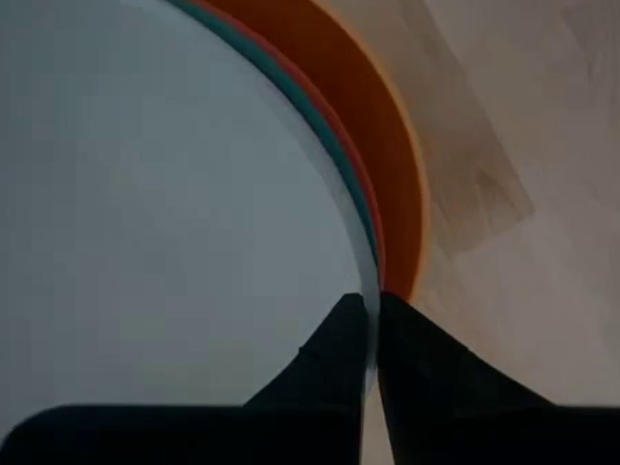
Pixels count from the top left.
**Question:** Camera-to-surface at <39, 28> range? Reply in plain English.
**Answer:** From the lens, the surface at <39, 28> is about 11.2 centimeters away.

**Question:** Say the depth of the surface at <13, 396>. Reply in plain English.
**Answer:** Relative to the camera, the surface at <13, 396> sits at a depth of 14.4 centimeters.

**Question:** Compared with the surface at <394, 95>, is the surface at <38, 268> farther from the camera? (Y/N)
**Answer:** N

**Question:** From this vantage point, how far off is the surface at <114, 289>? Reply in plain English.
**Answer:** The scene depth at the surface at <114, 289> is 14.6 centimeters.

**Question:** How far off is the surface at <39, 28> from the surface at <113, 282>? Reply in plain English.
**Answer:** In the real scene, the surface at <113, 282> and the surface at <39, 28> are separated by 7.4 centimeters, point to point.

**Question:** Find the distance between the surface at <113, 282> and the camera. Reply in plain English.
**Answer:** The photo places the surface at <113, 282> at a depth of 14.5 centimeters.

